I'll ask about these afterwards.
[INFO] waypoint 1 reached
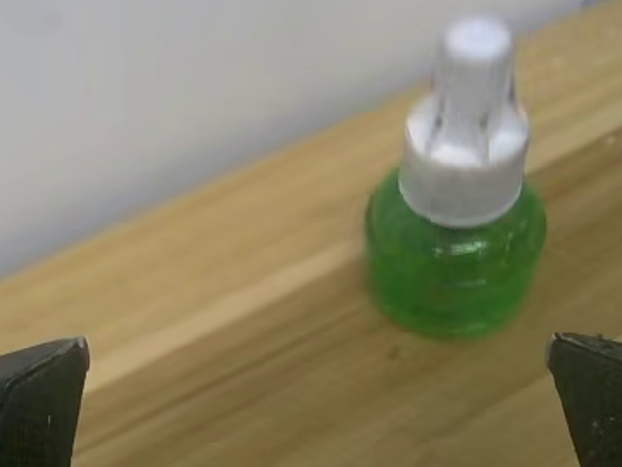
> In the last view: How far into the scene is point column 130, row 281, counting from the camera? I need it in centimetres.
Looks like 24.7 cm.
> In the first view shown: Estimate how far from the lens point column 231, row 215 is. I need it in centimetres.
It's roughly 26.2 cm from the lens.
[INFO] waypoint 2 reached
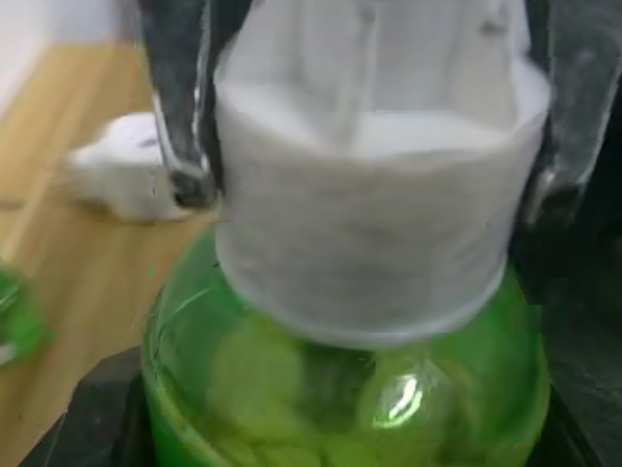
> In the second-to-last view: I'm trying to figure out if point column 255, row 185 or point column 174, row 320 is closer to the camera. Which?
That's point column 174, row 320.
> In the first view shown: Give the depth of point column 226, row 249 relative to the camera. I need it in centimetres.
Estimated at 25.1 cm.
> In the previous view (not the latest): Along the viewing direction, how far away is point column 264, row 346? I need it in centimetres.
Estimated at 22.0 cm.
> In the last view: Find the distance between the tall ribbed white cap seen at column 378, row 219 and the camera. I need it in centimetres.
About 5.2 cm.
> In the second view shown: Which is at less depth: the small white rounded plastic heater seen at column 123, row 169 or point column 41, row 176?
The small white rounded plastic heater seen at column 123, row 169 is the nearer one.
